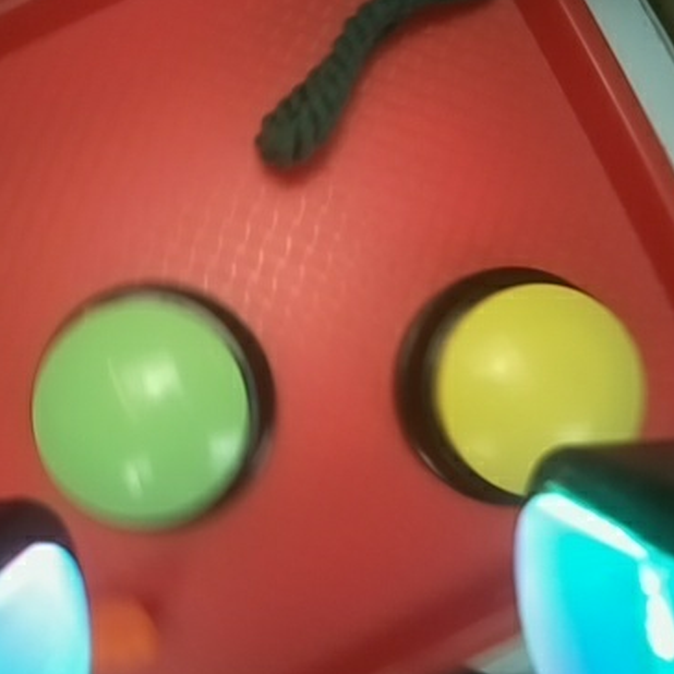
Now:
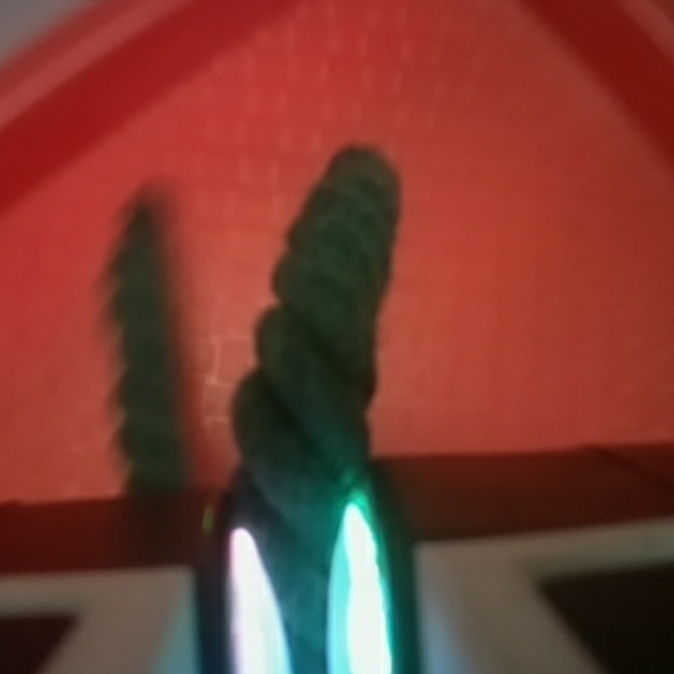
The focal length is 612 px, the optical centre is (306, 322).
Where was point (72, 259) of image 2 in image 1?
[202, 9]
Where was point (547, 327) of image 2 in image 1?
[437, 97]
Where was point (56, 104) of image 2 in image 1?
out of view
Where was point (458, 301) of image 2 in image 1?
[393, 73]
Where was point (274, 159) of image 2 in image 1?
out of view
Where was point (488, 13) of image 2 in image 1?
out of view
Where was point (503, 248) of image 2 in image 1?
[424, 52]
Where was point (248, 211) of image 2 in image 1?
[295, 4]
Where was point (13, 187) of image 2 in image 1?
out of view
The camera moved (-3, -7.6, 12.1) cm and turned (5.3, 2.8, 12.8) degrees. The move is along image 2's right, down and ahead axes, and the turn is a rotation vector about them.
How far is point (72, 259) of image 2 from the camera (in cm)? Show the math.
In image 1: (202, 9)
Lens distortion: too large to triangulate
Estimated depth ~ 12.3 cm
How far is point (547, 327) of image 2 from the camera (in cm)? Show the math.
In image 1: (437, 97)
Lens distortion: small
Without the rotation = (437, 97) rotated by (-5.3, -2.8, -12.8) degrees = (358, 141)
Shift in x = 358 - 547 = -189 px
Pixels from centre = 358 - 306 = 52 px
Depth = (focal length * move right - pixels from centre * move ahead) / shift = (612 * (-3) - 52 * 12.1) / (-189) = (-1836 - 629.2) / (-189) = -2465.2 / (-189) = 13.0 cm
